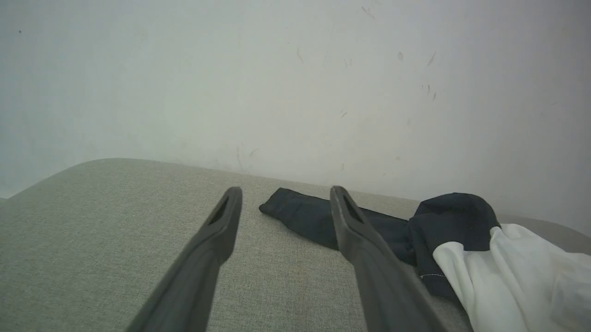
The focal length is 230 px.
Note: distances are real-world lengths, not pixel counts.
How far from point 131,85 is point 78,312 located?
0.498 meters

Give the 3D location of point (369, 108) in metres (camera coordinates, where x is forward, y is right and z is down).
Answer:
(0.509, 0.167, -0.114)

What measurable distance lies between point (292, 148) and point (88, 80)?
0.509 m

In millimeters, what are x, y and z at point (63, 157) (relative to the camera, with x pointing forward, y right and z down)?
(621, -650, -6)

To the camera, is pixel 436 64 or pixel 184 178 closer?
pixel 184 178

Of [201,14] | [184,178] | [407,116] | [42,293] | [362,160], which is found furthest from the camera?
[362,160]

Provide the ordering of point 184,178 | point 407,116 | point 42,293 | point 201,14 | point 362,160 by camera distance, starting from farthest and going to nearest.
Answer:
point 362,160 > point 407,116 > point 201,14 > point 184,178 > point 42,293

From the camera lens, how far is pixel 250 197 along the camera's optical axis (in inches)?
14.47

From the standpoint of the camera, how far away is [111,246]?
0.796ft

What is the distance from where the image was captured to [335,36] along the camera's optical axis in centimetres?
45.4

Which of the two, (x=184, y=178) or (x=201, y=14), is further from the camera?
(x=201, y=14)

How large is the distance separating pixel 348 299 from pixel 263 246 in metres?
0.107

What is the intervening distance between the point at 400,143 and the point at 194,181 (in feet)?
1.481

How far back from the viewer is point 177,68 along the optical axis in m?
0.501

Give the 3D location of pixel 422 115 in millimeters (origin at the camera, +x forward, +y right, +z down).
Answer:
(507, 286, -98)

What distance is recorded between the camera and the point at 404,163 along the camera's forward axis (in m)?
0.558

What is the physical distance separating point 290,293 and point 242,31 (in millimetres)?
471

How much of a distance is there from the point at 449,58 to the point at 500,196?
39.6cm

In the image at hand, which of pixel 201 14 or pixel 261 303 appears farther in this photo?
pixel 201 14

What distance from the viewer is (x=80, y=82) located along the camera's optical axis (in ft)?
1.727

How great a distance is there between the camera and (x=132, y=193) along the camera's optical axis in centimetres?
33.7

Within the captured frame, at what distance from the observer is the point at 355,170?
22.68 inches

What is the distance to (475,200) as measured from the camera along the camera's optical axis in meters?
0.278
